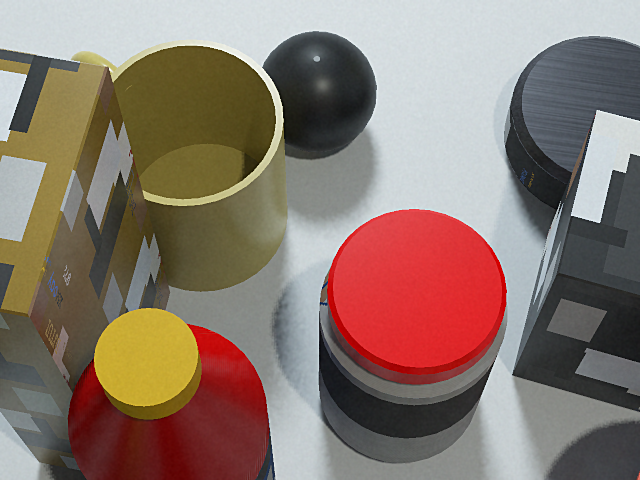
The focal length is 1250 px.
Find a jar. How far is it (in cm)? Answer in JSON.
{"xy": [409, 333], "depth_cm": 44.6}
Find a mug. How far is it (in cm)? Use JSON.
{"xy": [203, 150], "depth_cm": 60.6}
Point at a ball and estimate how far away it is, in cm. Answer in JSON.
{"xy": [322, 90], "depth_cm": 56.3}
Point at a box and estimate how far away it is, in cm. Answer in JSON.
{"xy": [64, 239], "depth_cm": 39.0}
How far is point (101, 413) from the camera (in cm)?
38.7
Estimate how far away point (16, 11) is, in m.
0.64
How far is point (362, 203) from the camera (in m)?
0.60
